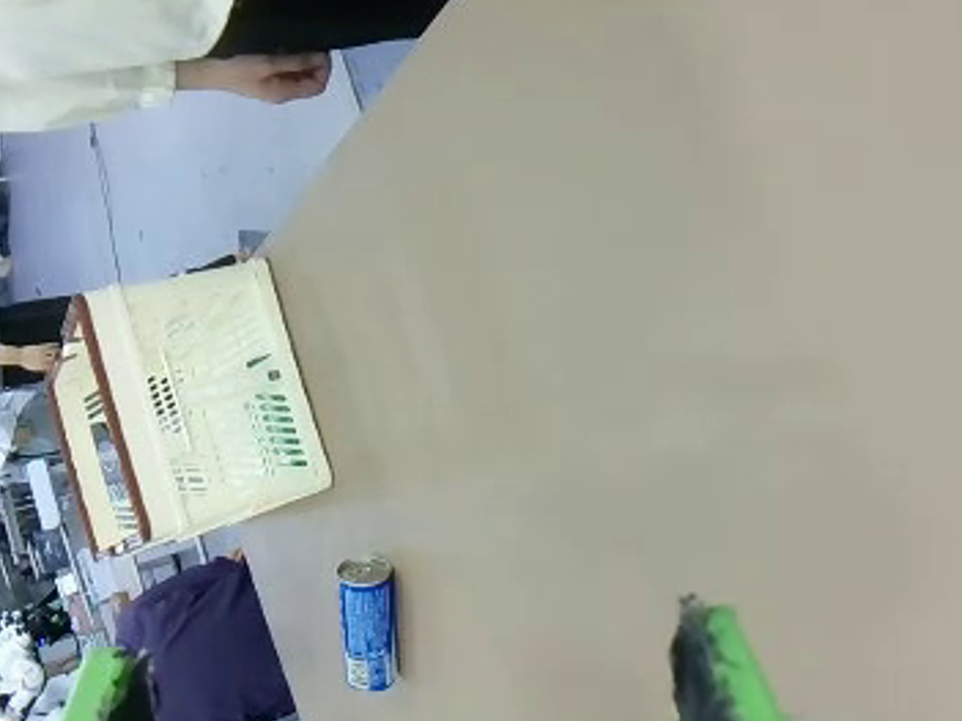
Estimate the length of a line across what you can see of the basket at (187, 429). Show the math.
Actual size ≈ 25.4 cm
Opposite edges: (143, 285), (216, 526)
Apparent size = √((216 - 143)² + (526 - 285)²) = 252 px
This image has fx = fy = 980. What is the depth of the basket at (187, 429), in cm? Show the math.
Depth = focal length · actual size / apparent size = 980 · 25.4 / 252 = 98.8 cm
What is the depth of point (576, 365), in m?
0.626
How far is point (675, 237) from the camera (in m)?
0.525
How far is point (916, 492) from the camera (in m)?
0.422
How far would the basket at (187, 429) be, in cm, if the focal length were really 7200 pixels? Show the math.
Depth = focal length · actual size / apparent size = 7200 · 25.4 / 252 = 725.7 cm
